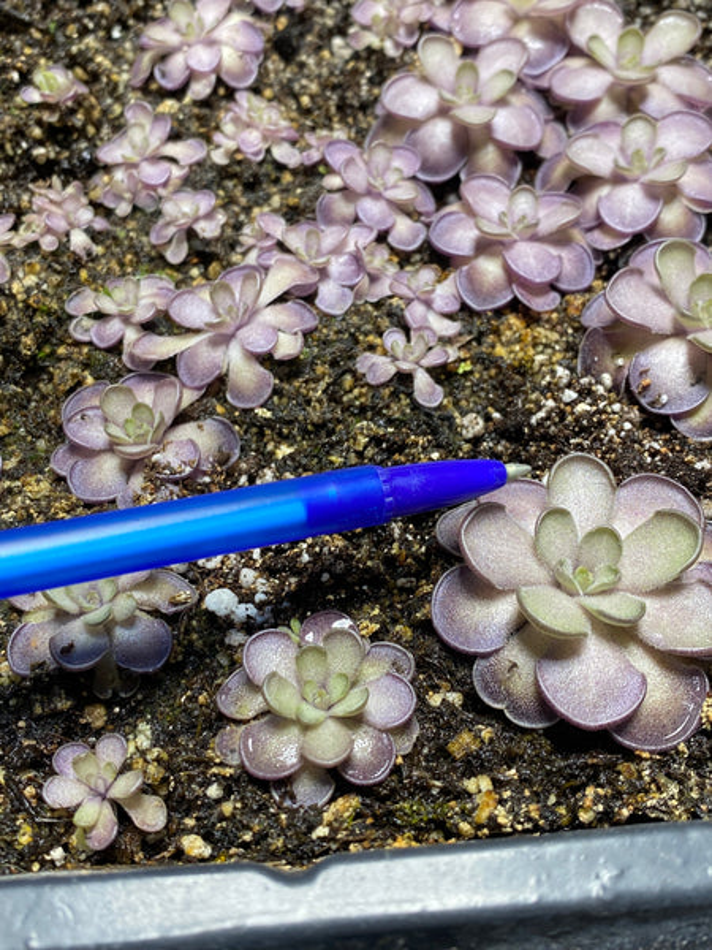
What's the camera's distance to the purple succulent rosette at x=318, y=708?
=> approx. 18.7 cm
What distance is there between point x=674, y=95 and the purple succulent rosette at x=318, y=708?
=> approx. 11.4 cm
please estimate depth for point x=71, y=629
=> approx. 19.5 cm
